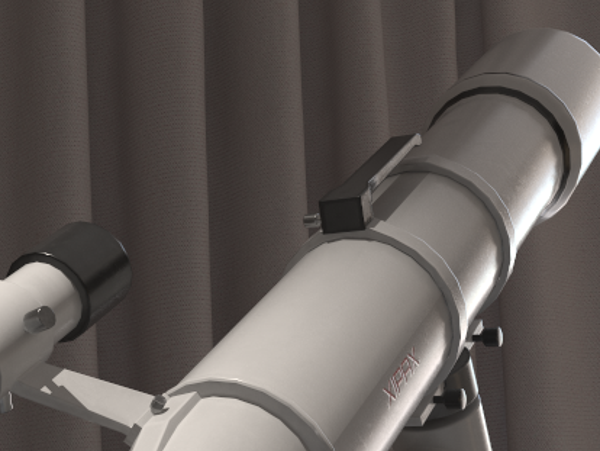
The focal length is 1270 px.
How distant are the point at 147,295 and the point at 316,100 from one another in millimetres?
327

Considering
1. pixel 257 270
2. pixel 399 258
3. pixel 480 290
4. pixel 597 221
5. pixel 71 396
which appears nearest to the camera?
pixel 71 396

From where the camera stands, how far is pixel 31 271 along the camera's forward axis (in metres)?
0.56

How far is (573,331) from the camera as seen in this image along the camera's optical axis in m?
1.46

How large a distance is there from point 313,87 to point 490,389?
0.41m

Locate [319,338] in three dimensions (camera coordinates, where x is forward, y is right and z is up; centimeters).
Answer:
(58, 1, -5)

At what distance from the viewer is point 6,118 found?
1.33 metres

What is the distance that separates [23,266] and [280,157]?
793 millimetres

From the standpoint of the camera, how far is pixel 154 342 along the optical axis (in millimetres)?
1295

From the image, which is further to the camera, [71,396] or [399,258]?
[399,258]

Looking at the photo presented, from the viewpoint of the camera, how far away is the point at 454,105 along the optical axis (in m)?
0.92

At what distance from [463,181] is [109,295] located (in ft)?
0.86

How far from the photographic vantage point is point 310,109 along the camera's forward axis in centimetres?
149

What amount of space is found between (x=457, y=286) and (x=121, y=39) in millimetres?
798

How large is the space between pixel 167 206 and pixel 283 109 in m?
0.17

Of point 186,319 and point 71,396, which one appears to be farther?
point 186,319

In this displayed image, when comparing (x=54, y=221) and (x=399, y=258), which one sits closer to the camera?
(x=399, y=258)

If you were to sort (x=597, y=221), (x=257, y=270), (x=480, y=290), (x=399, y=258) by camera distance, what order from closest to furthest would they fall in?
(x=399, y=258)
(x=480, y=290)
(x=257, y=270)
(x=597, y=221)

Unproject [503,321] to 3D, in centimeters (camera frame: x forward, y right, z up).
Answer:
(144, 23, -11)

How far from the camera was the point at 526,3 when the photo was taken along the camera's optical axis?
1.52 m

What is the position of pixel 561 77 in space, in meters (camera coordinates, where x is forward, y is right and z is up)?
(0.94, 0.19, 0.11)

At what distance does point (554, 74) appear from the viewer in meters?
0.93

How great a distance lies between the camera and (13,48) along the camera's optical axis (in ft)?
4.40
